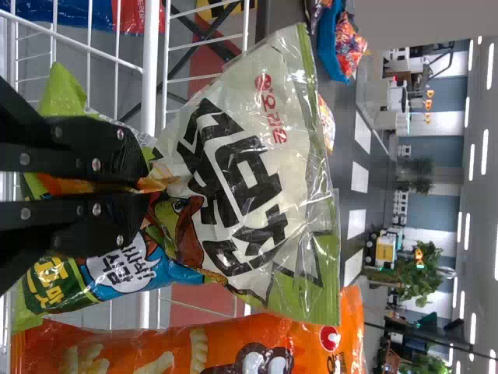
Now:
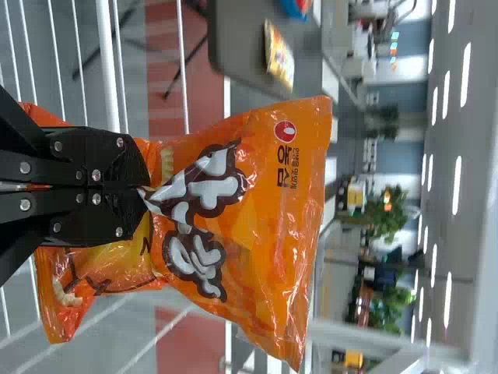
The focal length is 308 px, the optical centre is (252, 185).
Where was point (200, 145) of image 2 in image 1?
moved
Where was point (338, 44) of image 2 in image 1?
[372, 97]
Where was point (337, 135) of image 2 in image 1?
[367, 186]
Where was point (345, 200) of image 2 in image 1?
[374, 254]
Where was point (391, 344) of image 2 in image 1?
out of view
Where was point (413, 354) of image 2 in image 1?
out of view
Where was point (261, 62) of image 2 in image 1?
hidden
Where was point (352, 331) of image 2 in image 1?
out of view
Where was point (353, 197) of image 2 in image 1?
[382, 251]
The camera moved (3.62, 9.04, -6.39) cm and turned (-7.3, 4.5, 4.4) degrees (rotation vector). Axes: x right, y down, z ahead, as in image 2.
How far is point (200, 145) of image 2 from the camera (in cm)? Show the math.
In image 1: it moved, so can't triangulate
Estimated depth ≈ 19.3 cm
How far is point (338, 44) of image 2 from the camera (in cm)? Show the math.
In image 1: (372, 97)
Lens distortion: small
Without the rotation = (372, 97) rotated by (7.3, -4.5, -4.4) degrees = (341, 47)
Parallax in x = 341 - 338 = 3 px, too small to triangulate
Estimated depth ≈ 530.5 cm
